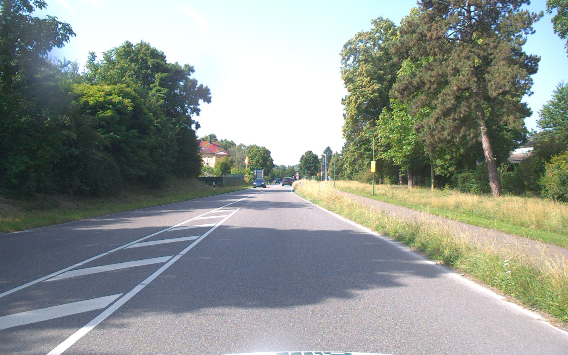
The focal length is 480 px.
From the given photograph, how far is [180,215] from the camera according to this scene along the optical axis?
62.0 ft

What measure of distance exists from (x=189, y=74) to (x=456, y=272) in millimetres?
42805

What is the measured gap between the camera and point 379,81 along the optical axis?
2048 inches

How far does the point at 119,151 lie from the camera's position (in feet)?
102

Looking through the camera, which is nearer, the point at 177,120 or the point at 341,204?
the point at 341,204

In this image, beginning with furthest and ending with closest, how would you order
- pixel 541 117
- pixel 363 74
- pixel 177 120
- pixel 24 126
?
pixel 363 74 → pixel 177 120 → pixel 541 117 → pixel 24 126

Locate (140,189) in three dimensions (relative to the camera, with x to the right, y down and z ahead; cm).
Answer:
(-1104, 106, 3565)

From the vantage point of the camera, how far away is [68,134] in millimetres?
21497

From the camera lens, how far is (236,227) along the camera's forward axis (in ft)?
46.9

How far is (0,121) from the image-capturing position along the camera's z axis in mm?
20515

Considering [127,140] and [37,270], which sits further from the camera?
[127,140]

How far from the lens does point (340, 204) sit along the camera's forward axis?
20662mm

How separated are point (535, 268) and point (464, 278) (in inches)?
53.4

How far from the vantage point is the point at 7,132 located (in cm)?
2021

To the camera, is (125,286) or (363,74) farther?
(363,74)

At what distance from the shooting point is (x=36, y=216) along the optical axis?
18709mm

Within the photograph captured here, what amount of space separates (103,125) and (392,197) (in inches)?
783

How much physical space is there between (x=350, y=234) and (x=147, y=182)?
1079 inches

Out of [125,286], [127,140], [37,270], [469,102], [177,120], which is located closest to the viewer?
[125,286]

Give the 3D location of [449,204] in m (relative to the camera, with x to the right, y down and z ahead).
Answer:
(7.61, 1.37, 22.62)

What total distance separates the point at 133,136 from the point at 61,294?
2516cm

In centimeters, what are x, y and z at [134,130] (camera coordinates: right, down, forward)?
(-1047, -285, 3236)

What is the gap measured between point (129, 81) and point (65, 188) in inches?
648
